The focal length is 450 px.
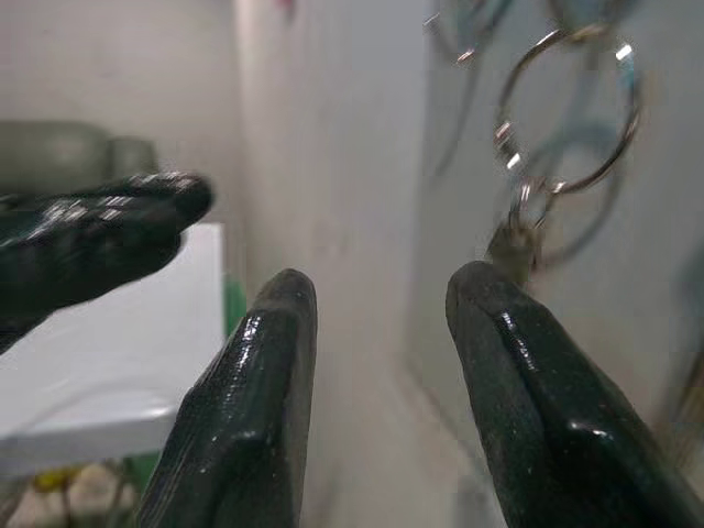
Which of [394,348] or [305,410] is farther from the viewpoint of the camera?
[394,348]

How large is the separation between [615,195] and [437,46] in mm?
156

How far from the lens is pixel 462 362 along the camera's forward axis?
0.09 m

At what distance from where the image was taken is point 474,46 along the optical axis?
204 millimetres

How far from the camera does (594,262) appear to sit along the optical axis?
13.8 centimetres

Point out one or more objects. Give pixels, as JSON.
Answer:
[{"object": "ring", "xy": [568, 110]}]

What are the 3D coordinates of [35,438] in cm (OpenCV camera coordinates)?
(-28.4, 16.2, 40.2)

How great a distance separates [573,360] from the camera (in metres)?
0.06

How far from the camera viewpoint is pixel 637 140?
0.12m

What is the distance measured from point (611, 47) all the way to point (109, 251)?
0.16 meters

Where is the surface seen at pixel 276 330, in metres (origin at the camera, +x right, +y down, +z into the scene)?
(-0.011, 0.011, 0.070)

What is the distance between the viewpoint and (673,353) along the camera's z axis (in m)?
0.11

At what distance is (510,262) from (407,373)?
150mm

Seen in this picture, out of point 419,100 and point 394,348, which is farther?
point 394,348

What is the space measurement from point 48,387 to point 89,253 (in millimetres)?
434

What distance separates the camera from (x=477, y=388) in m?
0.08

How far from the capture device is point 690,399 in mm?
109

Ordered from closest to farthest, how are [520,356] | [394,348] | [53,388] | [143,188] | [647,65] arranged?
1. [520,356]
2. [647,65]
3. [143,188]
4. [394,348]
5. [53,388]
